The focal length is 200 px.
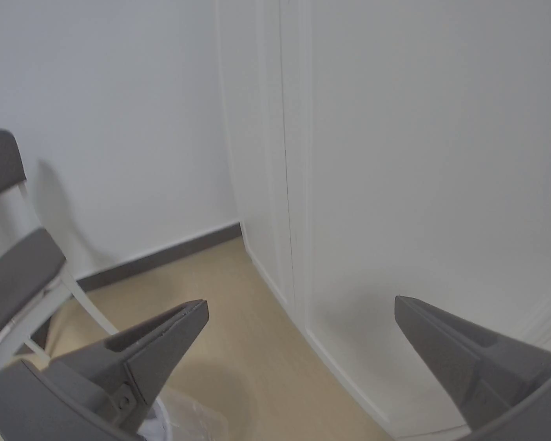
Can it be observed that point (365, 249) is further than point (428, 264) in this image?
Yes

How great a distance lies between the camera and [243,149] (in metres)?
0.47

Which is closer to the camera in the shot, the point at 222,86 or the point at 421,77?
the point at 421,77

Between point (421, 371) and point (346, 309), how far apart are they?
0.14 m

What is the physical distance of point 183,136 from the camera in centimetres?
73.1

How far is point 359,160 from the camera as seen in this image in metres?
0.18

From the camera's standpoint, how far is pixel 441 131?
101 mm

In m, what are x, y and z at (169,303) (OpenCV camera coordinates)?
(-0.431, 0.338, 0.761)

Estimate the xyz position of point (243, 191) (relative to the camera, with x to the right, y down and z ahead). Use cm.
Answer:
(-9.7, -8.5, 60.4)

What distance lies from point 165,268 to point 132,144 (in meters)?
0.58

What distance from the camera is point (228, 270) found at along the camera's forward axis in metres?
0.91

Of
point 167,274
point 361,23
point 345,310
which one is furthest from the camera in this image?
point 167,274

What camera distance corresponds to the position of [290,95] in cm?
23.7

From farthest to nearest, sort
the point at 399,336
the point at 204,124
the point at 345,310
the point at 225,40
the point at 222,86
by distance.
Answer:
the point at 204,124 → the point at 222,86 → the point at 225,40 → the point at 345,310 → the point at 399,336

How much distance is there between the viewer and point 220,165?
85.7 cm

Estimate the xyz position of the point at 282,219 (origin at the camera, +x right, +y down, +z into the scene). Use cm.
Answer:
(1.4, -0.2, 39.6)

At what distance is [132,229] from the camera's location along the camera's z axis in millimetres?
797

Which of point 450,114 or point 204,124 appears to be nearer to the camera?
point 450,114

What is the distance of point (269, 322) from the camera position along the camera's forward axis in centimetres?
68.4

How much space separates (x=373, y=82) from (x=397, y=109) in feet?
0.11

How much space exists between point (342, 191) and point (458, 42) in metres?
0.17

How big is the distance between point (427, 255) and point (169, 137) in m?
0.85

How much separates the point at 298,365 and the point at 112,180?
917 millimetres
